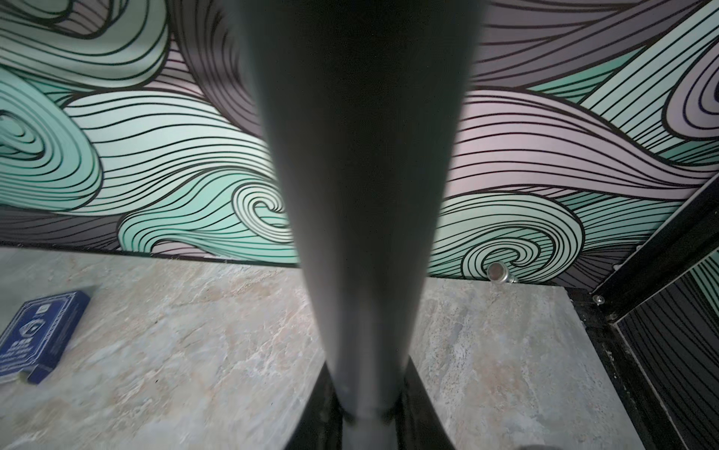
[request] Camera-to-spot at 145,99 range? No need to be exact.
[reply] Around 27 cm.
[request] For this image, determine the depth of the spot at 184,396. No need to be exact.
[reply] Estimated at 27 cm.
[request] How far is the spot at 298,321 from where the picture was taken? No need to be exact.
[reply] 33 cm or so.
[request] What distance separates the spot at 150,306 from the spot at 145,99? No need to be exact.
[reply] Roughly 24 cm in a straight line.
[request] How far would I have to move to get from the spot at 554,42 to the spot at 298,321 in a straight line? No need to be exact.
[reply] approx 37 cm
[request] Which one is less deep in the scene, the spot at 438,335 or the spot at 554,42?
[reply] Going with the spot at 554,42.
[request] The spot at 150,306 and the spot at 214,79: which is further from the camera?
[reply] Farther: the spot at 150,306
